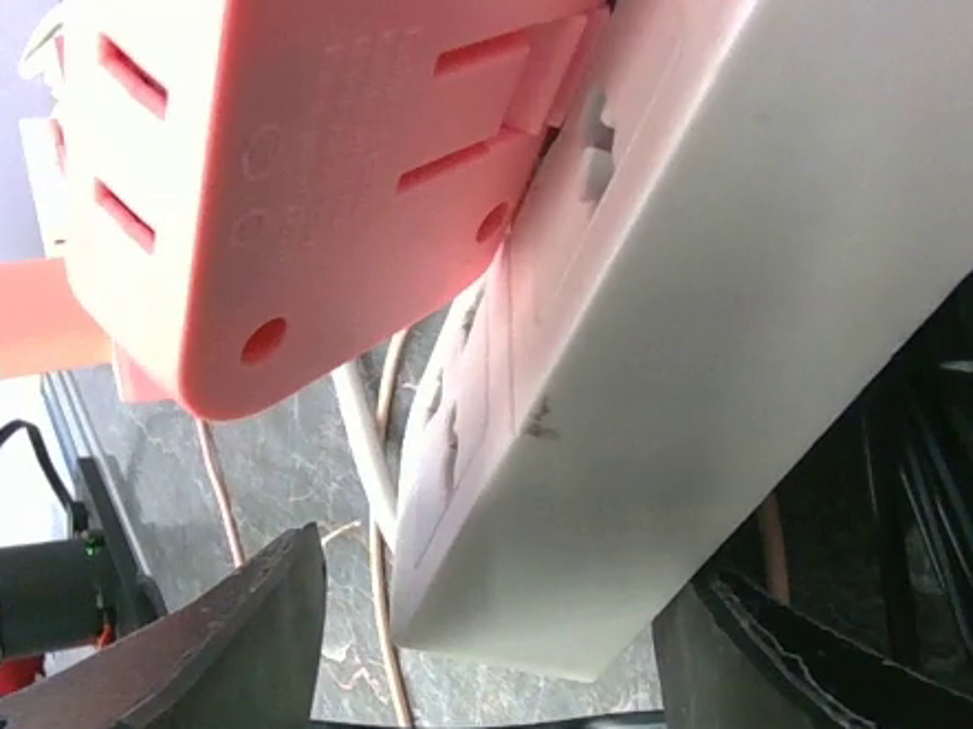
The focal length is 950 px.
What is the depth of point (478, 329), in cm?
12.1
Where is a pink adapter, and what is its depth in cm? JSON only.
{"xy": [326, 51], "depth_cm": 7.3}
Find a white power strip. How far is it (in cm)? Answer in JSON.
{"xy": [866, 60], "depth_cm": 7.0}
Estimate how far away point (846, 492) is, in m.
0.13
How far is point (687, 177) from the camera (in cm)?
7.7
